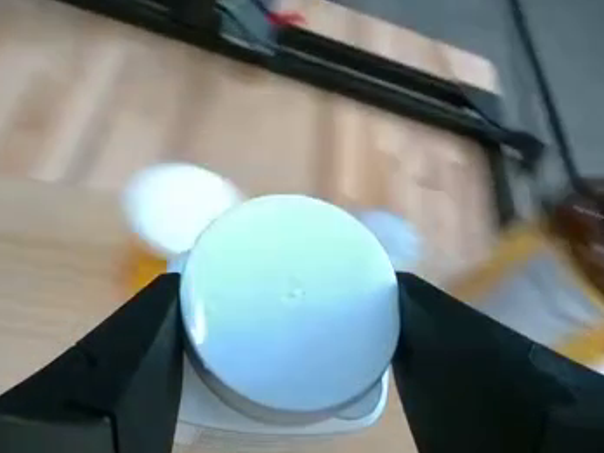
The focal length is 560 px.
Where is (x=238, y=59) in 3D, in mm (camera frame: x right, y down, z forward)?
(-72, -186, 623)

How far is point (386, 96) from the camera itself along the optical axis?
663 mm

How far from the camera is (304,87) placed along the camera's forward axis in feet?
2.107

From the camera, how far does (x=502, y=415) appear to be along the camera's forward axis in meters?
0.072

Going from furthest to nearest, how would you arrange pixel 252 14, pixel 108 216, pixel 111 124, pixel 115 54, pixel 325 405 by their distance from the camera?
1. pixel 252 14
2. pixel 115 54
3. pixel 111 124
4. pixel 108 216
5. pixel 325 405

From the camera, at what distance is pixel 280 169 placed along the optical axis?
553mm

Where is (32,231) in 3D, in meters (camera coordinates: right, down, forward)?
(-0.130, 0.003, 0.261)

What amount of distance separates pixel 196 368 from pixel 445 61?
75.2 centimetres

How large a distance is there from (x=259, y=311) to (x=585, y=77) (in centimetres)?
333.6

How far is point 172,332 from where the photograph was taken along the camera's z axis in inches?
3.35

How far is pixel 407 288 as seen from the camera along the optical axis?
10.0cm

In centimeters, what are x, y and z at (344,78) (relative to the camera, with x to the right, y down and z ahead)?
(4.7, -16.9, 65.1)

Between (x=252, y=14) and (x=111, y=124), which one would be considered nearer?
(x=111, y=124)

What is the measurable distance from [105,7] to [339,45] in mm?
272

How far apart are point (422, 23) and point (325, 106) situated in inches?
91.54

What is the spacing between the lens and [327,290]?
0.103m

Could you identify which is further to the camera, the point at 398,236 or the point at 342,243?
the point at 398,236

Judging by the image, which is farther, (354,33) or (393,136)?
(354,33)

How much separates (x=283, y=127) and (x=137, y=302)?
0.515 metres

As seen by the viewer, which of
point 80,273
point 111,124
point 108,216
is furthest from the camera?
point 111,124

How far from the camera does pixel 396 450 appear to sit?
26.9 cm

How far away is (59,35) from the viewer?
54.9 centimetres

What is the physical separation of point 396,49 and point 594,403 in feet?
2.424
